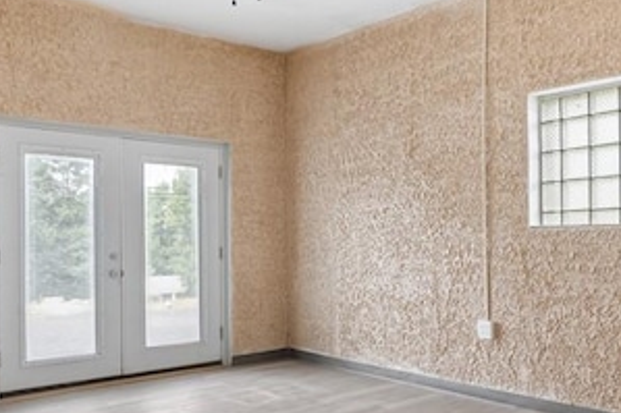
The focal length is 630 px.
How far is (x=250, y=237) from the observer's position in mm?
5919

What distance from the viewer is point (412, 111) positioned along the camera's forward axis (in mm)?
4913

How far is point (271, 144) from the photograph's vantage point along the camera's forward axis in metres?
6.09

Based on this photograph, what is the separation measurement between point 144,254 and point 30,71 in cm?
158

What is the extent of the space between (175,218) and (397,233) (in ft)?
6.34

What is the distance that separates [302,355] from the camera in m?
5.93

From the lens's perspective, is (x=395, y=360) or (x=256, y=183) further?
(x=256, y=183)

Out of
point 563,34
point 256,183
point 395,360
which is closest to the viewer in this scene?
point 563,34

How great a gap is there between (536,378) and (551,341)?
276 millimetres

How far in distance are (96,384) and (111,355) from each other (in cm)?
24

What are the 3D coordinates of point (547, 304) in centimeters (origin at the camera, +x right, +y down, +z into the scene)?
(151, 62, 385)

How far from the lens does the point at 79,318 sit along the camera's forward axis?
5.08m

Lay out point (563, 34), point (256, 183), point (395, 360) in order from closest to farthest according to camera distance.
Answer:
point (563, 34) < point (395, 360) < point (256, 183)

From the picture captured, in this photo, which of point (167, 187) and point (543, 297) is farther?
point (167, 187)

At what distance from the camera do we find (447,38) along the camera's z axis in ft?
15.2

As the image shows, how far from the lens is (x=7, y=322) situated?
480 cm

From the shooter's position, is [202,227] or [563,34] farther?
[202,227]

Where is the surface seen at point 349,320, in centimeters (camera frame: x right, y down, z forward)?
(36, 99, 543)

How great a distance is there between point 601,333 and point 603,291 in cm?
25

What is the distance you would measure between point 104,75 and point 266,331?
101 inches

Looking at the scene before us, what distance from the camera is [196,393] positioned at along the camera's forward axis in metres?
4.72

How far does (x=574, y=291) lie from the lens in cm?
370

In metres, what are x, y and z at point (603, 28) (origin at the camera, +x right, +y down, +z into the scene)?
(1.74, -1.06, 3.64)
